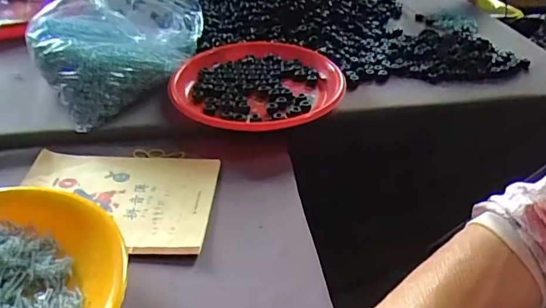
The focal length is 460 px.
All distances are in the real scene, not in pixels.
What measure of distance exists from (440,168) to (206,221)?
1.310 feet

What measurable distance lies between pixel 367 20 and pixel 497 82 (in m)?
0.274

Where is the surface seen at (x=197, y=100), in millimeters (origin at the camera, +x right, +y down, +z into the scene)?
(-101, -71, 614)

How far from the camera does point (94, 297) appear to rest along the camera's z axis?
0.360 metres

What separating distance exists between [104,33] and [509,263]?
0.596 meters

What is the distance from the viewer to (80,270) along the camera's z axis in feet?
1.283

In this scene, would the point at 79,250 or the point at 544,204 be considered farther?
the point at 79,250

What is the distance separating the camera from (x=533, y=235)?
298 mm

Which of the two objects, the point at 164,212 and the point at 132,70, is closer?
the point at 164,212

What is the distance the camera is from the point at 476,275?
292 mm

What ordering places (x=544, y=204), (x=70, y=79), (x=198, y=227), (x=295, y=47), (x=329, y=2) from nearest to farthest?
(x=544, y=204)
(x=198, y=227)
(x=70, y=79)
(x=295, y=47)
(x=329, y=2)

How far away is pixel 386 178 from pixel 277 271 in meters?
0.330

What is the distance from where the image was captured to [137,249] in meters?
0.429

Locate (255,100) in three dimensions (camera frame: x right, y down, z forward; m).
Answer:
(-0.023, -0.071, 0.608)

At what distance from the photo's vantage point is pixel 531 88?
0.656 m

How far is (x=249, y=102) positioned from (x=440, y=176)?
0.319 meters

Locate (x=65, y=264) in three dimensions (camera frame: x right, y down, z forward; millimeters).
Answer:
(-180, 96, 397)

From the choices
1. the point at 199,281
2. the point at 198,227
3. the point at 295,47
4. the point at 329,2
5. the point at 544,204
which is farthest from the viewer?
the point at 329,2

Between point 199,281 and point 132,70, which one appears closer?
point 199,281

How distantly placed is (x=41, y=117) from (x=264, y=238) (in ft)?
1.181

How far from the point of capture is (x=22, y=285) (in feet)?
1.257

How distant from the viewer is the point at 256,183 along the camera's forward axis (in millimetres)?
515

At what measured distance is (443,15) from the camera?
892 mm
